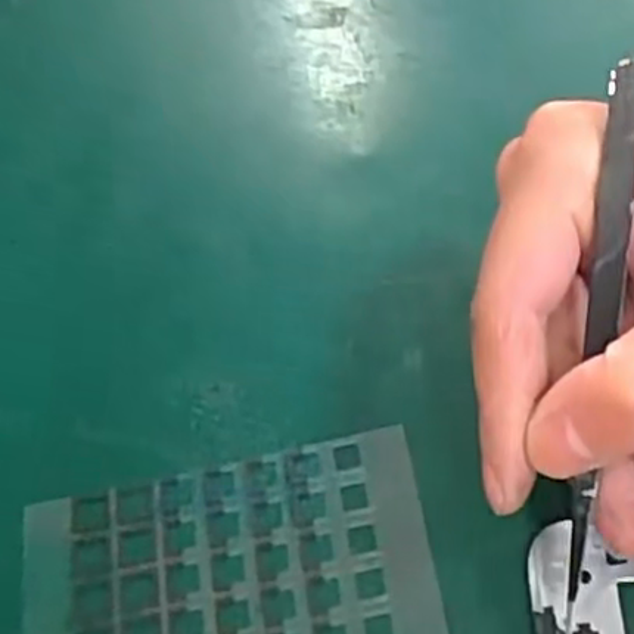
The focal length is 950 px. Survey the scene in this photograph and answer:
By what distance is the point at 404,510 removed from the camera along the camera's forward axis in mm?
238

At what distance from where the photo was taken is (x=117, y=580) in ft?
0.78

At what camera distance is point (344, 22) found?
0.33 m

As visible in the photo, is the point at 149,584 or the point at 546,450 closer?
the point at 546,450

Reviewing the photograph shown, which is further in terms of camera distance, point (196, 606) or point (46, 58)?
point (46, 58)

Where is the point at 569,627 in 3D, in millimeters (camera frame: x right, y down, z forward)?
(58, 71, 215)

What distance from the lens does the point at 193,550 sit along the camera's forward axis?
241 mm

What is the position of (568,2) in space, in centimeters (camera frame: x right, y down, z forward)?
(9.0, -11.4, 33.1)

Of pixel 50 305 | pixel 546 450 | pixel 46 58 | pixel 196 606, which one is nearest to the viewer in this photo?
pixel 546 450

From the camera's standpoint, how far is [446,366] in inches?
10.08

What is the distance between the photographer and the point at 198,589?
236 millimetres

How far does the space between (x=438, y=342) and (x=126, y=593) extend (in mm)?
99

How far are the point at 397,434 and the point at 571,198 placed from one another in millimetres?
82

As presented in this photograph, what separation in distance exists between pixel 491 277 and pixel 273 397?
8.2 centimetres

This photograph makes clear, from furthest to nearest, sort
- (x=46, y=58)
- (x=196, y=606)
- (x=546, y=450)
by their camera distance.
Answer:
(x=46, y=58), (x=196, y=606), (x=546, y=450)

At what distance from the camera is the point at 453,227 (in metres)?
0.28

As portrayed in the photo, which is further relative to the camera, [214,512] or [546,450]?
[214,512]

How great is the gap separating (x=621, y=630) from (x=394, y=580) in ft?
0.18

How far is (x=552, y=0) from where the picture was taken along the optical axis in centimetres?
33.3

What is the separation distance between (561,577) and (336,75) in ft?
0.60

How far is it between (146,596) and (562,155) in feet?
0.46

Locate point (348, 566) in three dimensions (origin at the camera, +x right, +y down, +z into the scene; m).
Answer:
(0.008, 0.060, 0.233)

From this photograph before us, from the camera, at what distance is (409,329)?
0.867ft
